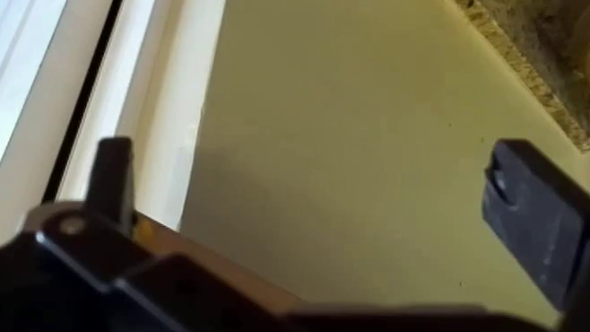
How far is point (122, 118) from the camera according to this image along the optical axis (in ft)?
1.222

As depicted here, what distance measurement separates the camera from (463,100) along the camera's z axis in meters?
0.650

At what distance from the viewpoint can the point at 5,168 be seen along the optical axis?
0.386 m

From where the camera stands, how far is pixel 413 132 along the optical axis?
0.547m

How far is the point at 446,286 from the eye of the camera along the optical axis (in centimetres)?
51.6

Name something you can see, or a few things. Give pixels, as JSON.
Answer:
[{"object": "door", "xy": [7, 42]}]

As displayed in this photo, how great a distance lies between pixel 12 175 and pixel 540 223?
12.85 inches

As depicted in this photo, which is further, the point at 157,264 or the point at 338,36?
the point at 338,36

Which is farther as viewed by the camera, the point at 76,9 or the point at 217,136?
the point at 76,9

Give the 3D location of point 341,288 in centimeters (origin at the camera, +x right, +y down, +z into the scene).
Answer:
(2.6, 7.2, 40.9)

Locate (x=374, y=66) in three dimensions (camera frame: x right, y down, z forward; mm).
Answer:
(61, -78, 526)

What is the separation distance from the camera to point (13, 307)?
0.355ft

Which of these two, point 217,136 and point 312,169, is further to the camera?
point 312,169

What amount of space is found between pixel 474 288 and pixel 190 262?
1.582 feet

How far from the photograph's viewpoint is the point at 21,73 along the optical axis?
45.6 cm

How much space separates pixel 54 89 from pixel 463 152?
1.189ft

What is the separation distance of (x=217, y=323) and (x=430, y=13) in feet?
1.985

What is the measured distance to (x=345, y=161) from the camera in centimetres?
45.3
